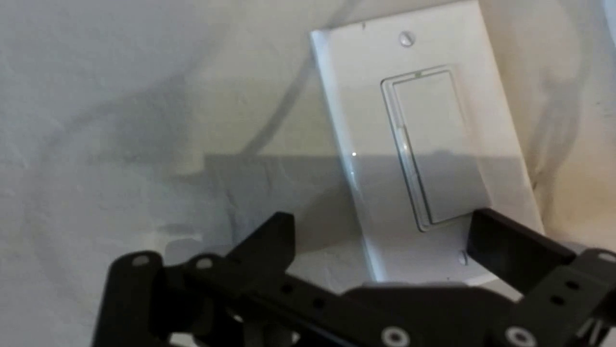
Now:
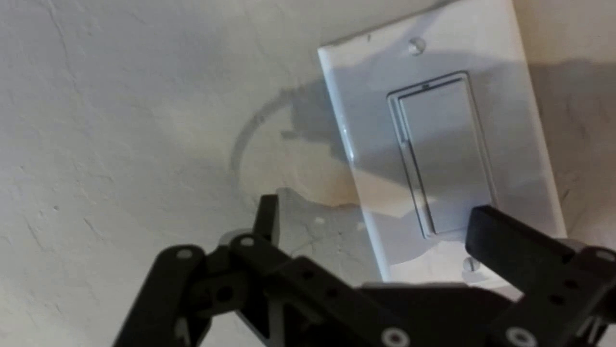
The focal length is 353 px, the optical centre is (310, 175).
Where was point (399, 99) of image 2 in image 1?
[393, 85]
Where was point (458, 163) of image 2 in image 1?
[450, 148]
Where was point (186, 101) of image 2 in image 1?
[153, 76]
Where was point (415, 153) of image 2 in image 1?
[410, 138]
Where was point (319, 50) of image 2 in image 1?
[313, 33]
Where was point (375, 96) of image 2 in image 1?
[370, 81]
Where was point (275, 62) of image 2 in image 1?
[265, 43]
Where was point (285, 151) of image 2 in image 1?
[271, 137]
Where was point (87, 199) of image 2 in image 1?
out of view
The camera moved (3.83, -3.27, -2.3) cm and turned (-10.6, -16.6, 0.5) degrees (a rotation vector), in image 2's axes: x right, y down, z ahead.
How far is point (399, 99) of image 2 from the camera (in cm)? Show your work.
Match in image 1: (393, 85)
Lens distortion: small
Corrected for the turn = (393, 85) rotated by (10.6, 16.6, -0.5) degrees = (523, -8)
Parallax in x = 523 − 399 = 124 px
Pixels from centre = 523 − 310 = 213 px
Depth = (focal length × move right − pixels from centre × move ahead) / parallax = (353 × 3.83 − 213 × (-2.3)) / 124 = (1351.99 − (-489.9)) / 124 = 1841.89 / 124 = 14.9 cm
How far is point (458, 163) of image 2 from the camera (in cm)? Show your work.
Match in image 1: (450, 148)
Lens distortion: small
Corrected for the turn = (450, 148) rotated by (10.6, 16.6, -0.5) degrees = (596, 66)
Parallax in x = 596 − 458 = 138 px
Pixels from centre = 596 − 310 = 286 px
Depth = (focal length × move right − pixels from centre × move ahead) / parallax = (353 × 3.83 − 286 × (-2.3)) / 138 = (1351.99 − (-657.8)) / 138 = 2009.79 / 138 = 14.6 cm
